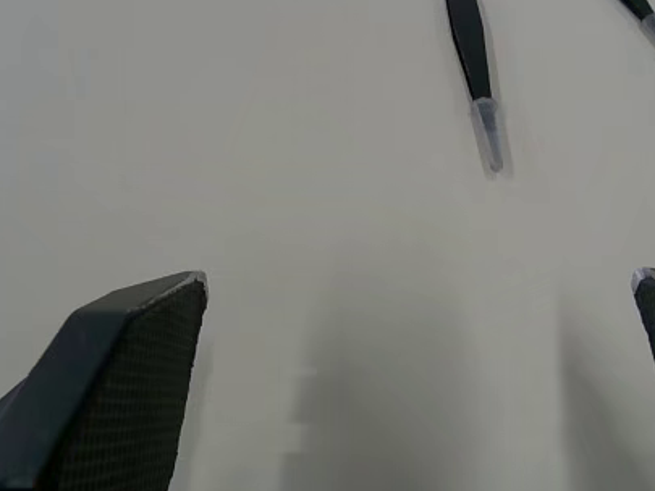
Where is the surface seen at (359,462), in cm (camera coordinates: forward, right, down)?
(11.6, 0.6, 3.9)

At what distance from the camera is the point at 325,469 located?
115mm

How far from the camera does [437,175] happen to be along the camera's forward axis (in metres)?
0.15

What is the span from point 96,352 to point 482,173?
0.10m

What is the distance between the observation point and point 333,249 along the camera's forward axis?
0.14 metres

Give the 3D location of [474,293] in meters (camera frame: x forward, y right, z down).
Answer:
(0.132, 0.031, 0.010)

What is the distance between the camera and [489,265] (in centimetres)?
13.5

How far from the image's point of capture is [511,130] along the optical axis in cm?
15.7

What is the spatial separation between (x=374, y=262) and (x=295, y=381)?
3.1 cm

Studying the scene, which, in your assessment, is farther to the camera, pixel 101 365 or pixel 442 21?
pixel 442 21

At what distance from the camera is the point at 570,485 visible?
0.11 metres

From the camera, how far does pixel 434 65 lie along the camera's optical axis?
0.17 metres

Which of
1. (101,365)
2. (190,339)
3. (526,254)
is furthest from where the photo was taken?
(526,254)

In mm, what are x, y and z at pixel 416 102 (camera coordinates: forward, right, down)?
(164, 23, -37)

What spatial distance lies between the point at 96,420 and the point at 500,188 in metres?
0.11

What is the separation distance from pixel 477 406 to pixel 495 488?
15mm

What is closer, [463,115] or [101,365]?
[101,365]

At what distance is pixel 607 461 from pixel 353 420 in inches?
1.81

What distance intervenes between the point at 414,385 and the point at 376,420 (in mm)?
10

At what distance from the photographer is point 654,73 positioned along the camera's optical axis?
6.48 inches

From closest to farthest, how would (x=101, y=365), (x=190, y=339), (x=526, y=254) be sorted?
(x=101, y=365) < (x=190, y=339) < (x=526, y=254)

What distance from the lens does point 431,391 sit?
0.400 feet

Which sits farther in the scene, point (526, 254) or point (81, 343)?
point (526, 254)
